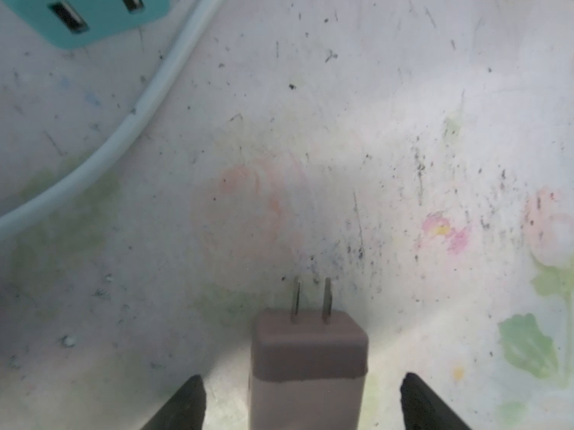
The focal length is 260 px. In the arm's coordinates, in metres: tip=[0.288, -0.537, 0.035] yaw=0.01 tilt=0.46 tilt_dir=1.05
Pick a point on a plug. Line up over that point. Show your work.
Plug: at (74, 16)
Spot straight below the gripper: (295, 360)
Error right in the image ~ -0.063 m
Error up in the image ~ 0.107 m
Image right, in the arm's axes = (cos(yaw), sin(yaw)) = (cos(0.01), sin(0.01)) = (1.000, 0.010)
Image up, in the arm's axes = (-sin(yaw), cos(yaw)) = (-0.010, 1.000)
Move = error right * image right + error up * image up = -0.063 * (1.000, 0.010) + 0.107 * (-0.010, 1.000) = (-0.064, 0.106) m
Goal = tip + move = (0.288, -0.537) + (-0.064, 0.106) = (0.224, -0.431) m
Distance to move = sqrt((-0.064)**2 + 0.106**2) = 0.124 m
Lined up to begin with (within 0.02 m)? 0.124 >= 0.02, so no
